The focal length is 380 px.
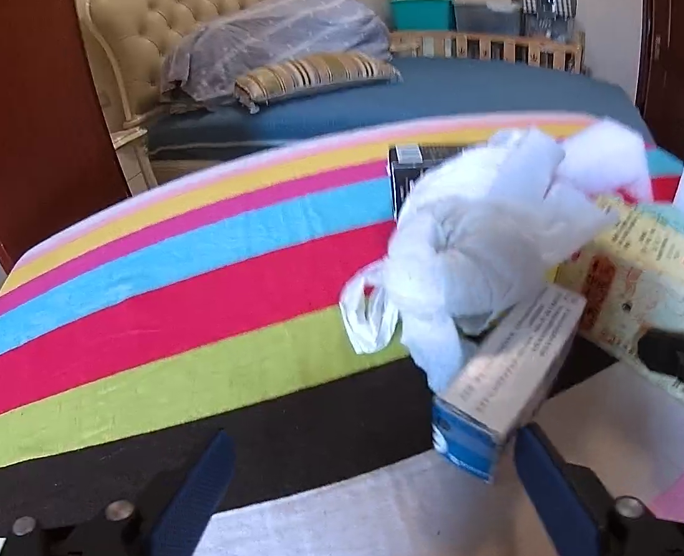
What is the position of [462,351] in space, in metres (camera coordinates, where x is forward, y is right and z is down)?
(0.124, 0.041, 0.024)

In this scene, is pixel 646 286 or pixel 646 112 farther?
pixel 646 112

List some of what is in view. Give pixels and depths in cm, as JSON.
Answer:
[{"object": "yellow medicine box", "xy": [670, 280], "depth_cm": 10.6}, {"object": "grey-and-blue small box", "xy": [508, 379], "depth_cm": 10.7}, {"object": "striped towel", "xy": [190, 305], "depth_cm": 21.6}]

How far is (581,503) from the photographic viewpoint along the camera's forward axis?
0.058 meters

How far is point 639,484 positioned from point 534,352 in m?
0.071

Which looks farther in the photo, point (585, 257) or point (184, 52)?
point (184, 52)

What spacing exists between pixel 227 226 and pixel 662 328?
0.279 meters

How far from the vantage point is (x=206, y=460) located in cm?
8.8

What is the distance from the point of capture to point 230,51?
1383 mm

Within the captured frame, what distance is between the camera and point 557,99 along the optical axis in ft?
3.492

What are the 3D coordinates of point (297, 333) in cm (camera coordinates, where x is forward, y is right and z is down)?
(18.4, -2.2, 2.6)

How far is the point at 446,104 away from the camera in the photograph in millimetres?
991

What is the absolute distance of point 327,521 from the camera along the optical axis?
11.1 cm

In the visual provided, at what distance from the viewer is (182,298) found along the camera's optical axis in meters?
0.223

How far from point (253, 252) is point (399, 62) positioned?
202.0 centimetres

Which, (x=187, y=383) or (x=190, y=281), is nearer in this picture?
(x=187, y=383)

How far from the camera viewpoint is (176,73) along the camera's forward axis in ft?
4.461

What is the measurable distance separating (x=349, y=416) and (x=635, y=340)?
0.126 m
